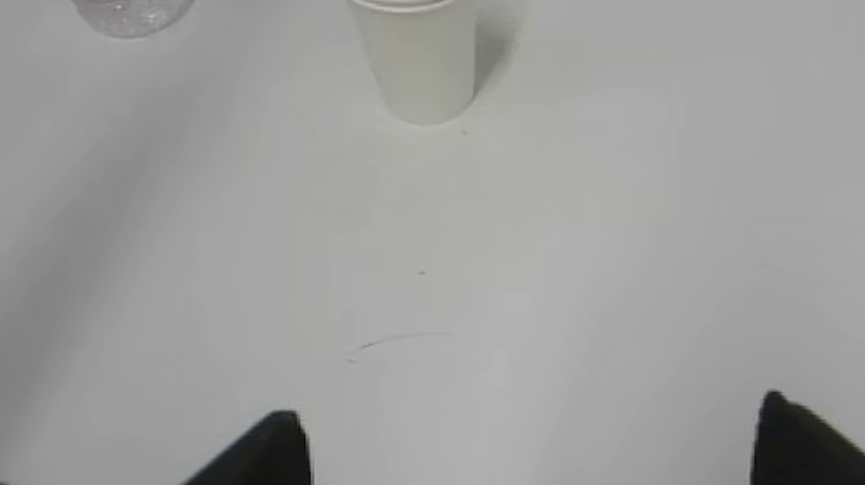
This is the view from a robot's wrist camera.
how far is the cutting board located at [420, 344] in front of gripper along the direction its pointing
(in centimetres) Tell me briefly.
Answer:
There isn't a cutting board in this view.
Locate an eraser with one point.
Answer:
I can't find the eraser in this picture.
